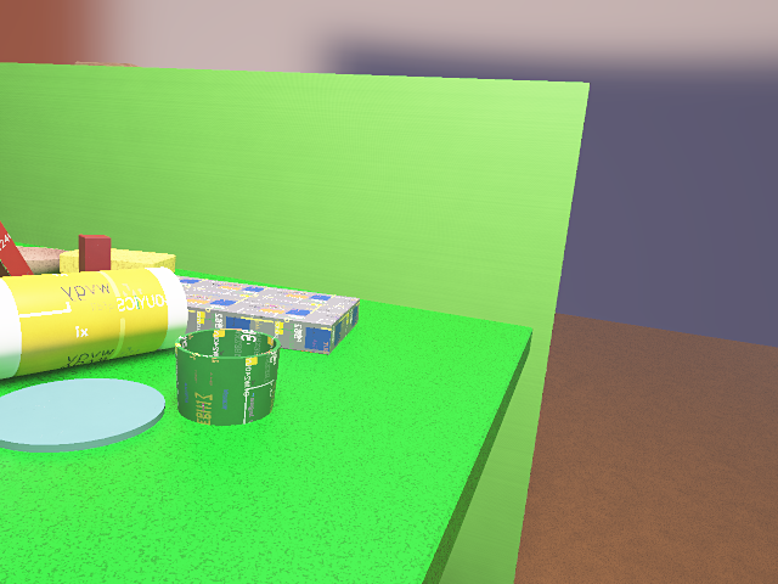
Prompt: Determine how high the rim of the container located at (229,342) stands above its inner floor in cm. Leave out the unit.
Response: 3

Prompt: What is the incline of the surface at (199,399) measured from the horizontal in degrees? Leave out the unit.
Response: 86

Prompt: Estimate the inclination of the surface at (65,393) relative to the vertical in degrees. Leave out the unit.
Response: 90

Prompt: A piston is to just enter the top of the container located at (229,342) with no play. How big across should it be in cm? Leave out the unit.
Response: 5

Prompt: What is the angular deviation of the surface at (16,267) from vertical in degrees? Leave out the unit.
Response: 0

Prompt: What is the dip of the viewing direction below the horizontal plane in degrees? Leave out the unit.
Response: 11

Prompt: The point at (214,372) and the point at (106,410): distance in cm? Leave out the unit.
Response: 6

